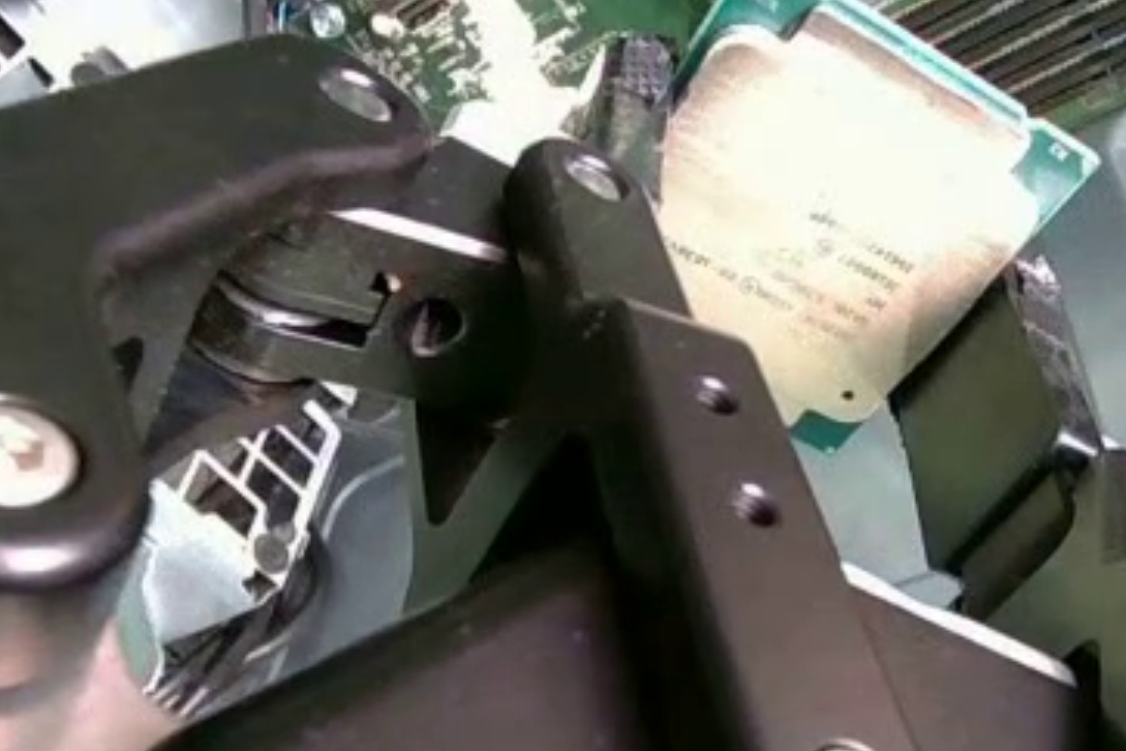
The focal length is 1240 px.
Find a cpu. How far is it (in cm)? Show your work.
Position in the image: (835, 228)
Edge pixels: (674, 108), (969, 308)
Span in the image = sqrt((969 - 674)^2 + (308 - 108)^2) = 356 px
True span ≈ 4.5 cm
Depth = focal length * true span / span in the image = 1240 * 4.5 / 356 = 15.7 cm
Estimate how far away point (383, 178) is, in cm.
10.5
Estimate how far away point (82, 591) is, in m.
0.061
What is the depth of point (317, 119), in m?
0.100
